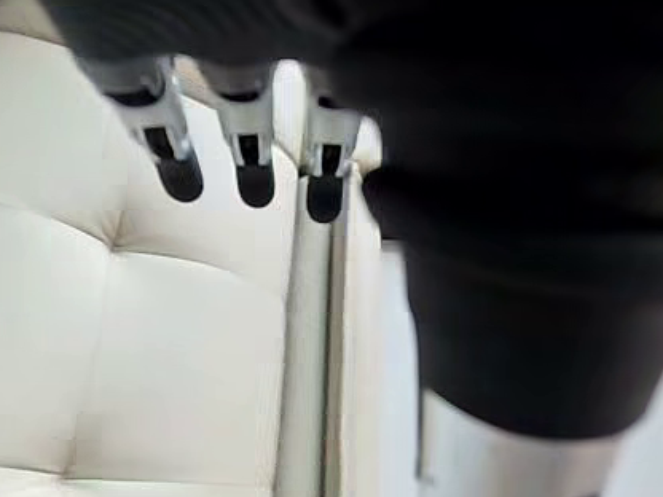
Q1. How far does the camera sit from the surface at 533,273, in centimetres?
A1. 5.3

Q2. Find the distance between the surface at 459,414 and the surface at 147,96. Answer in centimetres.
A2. 9.0

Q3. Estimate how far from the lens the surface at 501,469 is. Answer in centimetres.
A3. 6.0

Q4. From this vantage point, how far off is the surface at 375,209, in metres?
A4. 0.065

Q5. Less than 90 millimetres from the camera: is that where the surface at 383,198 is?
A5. Yep.

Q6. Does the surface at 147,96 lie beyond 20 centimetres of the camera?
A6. Nope.

